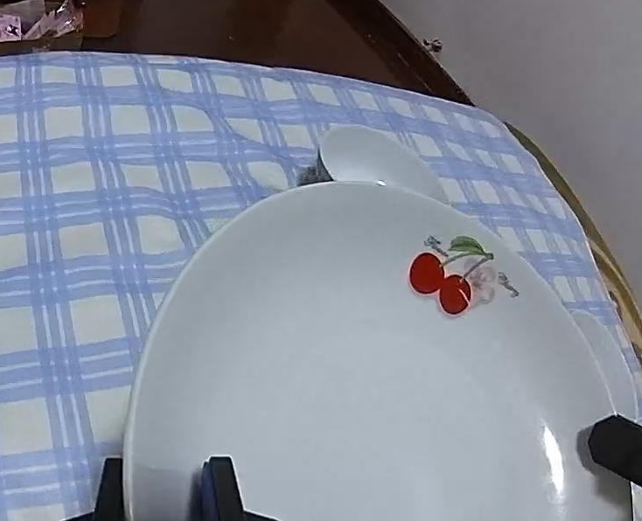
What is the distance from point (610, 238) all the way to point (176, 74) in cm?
126.6

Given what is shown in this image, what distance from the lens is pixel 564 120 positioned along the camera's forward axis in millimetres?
1397

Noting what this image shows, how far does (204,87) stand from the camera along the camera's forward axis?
1.490 ft

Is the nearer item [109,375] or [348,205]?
[348,205]

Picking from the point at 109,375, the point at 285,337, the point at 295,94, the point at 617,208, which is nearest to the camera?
the point at 285,337

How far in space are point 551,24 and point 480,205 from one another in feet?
3.864

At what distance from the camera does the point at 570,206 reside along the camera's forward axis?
695mm

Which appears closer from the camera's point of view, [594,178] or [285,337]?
[285,337]

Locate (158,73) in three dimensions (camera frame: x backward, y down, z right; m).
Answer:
(-0.441, -0.168, -0.133)

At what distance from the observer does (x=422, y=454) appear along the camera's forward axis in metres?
0.174

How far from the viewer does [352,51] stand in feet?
5.909

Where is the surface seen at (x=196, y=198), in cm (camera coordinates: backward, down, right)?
(-37.5, -4.5, -8.7)

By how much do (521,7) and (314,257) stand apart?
1617mm

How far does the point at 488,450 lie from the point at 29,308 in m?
0.250

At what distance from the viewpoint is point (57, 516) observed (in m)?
0.217

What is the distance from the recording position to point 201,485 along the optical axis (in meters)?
0.108

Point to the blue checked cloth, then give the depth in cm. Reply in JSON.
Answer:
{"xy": [3, 204], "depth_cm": 30.7}

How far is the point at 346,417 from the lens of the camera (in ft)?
0.544
